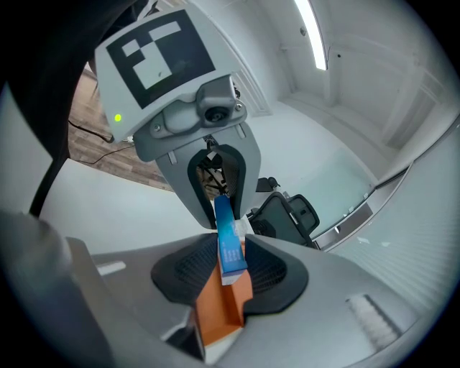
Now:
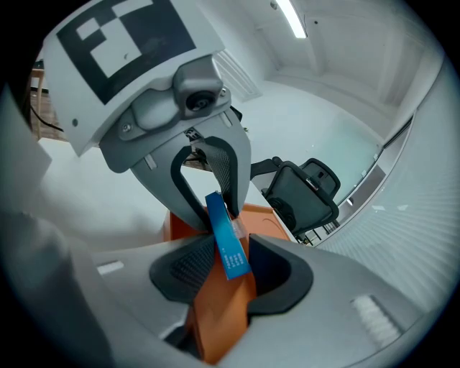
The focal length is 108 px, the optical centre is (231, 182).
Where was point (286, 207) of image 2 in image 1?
[270, 230]
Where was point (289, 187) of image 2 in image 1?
[275, 215]
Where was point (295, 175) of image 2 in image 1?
[281, 206]
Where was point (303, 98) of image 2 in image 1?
[310, 126]
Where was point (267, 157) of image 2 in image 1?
[264, 175]
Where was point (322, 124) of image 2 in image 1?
[322, 155]
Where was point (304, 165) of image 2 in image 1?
[291, 199]
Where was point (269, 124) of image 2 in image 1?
[272, 145]
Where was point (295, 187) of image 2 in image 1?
[279, 216]
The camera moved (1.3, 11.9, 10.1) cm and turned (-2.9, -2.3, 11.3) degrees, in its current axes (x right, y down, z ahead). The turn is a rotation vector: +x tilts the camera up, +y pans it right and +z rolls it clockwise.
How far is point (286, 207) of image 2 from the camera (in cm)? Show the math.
In image 1: (270, 230)
Lens distortion: small
With the camera's turn undone = (270, 230) rotated by (2.9, 2.3, -11.3) degrees = (282, 215)
Shift in y = 215 - 207 = 8 px, too small to triangulate
Estimated depth ≈ 81.6 cm
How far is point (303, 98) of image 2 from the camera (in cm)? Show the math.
In image 1: (310, 126)
Lens distortion: too large to triangulate
Estimated depth ≈ 165.1 cm
